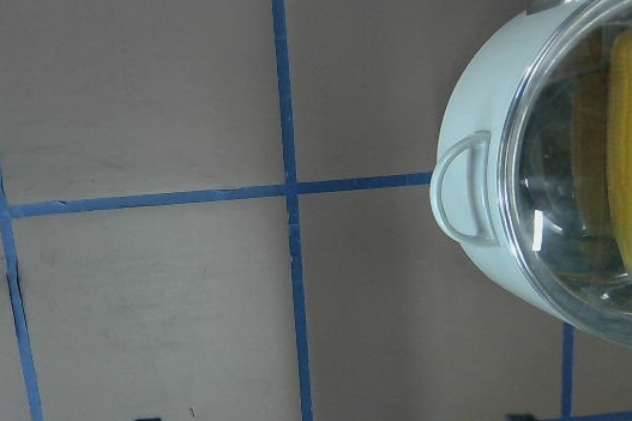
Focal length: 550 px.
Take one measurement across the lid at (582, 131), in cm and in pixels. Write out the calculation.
Physical size ~ 19.7 cm
Edges: (582, 5), (582, 328)
Apparent size = 328 - 5 = 323 px
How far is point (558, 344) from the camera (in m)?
0.499
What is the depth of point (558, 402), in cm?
51.0
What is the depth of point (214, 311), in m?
0.480
